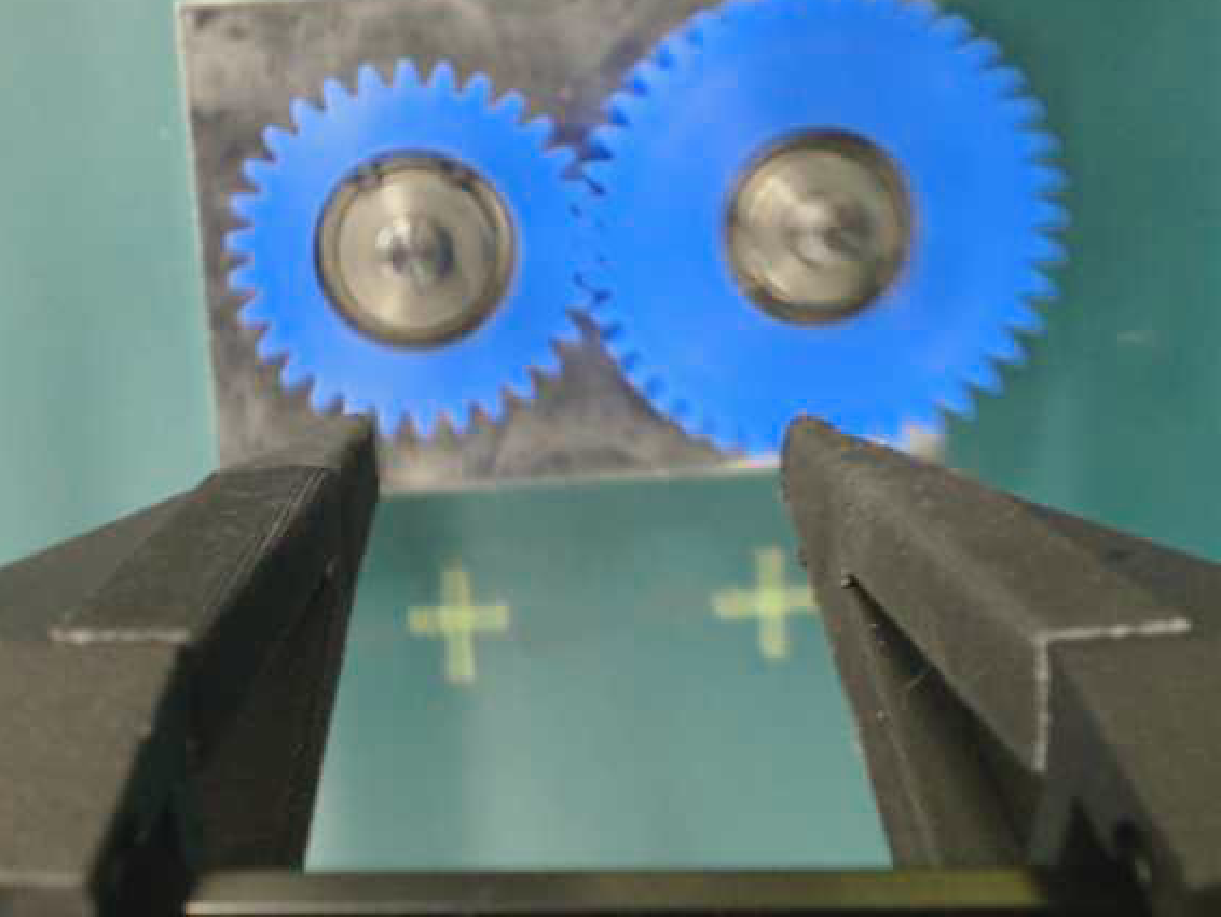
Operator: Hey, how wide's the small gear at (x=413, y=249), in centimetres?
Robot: 5.9 centimetres
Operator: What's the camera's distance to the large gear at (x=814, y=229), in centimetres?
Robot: 23.3 centimetres
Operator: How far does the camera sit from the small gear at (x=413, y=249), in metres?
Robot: 0.225 metres
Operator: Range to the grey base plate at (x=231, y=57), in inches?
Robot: 10.6 inches
